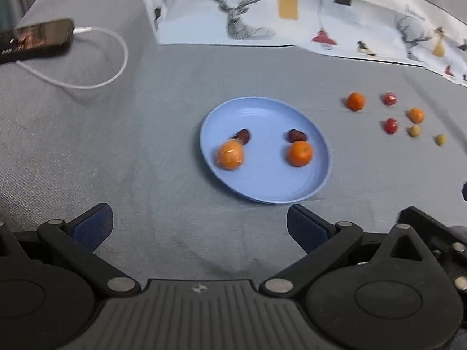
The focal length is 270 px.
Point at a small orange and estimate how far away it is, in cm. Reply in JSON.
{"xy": [300, 153], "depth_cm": 36.7}
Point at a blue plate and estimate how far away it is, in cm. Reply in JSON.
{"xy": [266, 179], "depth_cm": 35.9}
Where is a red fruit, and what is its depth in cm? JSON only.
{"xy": [391, 126], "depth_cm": 43.7}
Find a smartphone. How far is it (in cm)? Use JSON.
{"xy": [44, 39], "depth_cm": 26.0}
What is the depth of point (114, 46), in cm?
33.1
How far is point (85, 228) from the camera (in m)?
0.104
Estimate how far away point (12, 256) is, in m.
0.060
